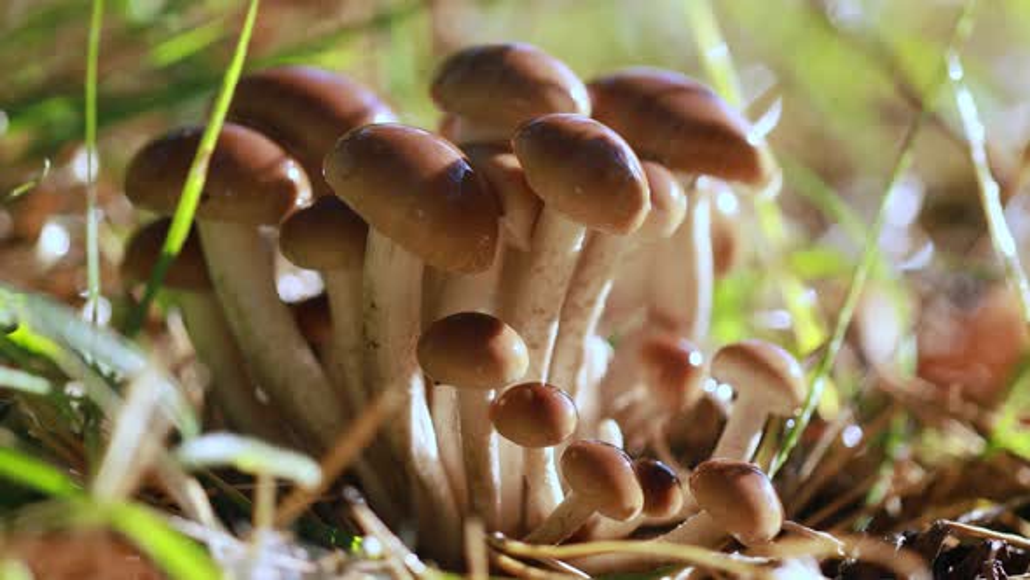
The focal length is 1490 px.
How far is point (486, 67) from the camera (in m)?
0.296
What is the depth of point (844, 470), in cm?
34.0
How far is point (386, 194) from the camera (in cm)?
26.1
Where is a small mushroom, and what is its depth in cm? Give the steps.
Position in the image: (395, 257)
Edges: (398, 124), (426, 540)
Apparent span = √((426 − 398)² + (540 − 124)²) = 417 px
Physical span ≈ 7.5 cm
Distance from the camera = focal length × physical span / apparent span = 1490 × 7.5 / 417 = 26.8 cm
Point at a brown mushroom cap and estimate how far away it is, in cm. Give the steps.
Position in the image: (229, 177)
Edges: (128, 170), (309, 186)
Apparent span = √((309 − 128)² + (186 − 170)²) = 182 px
Physical span ≈ 3.5 cm
Distance from the camera = focal length × physical span / apparent span = 1490 × 3.5 / 182 = 28.7 cm
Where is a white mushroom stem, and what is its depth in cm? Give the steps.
Position in the image: (405, 379)
Edges: (374, 229), (440, 551)
Apparent span = √((440 − 374)² + (551 − 229)²) = 329 px
Physical span ≈ 6.4 cm
Distance from the camera = focal length × physical span / apparent span = 1490 × 6.4 / 329 = 29.0 cm
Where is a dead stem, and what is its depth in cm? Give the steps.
Position in the image: (341, 456)
Edges: (278, 524), (397, 393)
Apparent span = √((397 − 278)² + (524 − 393)²) = 177 px
Physical span ≈ 2.7 cm
Distance from the camera = focal length × physical span / apparent span = 1490 × 2.7 / 177 = 22.7 cm
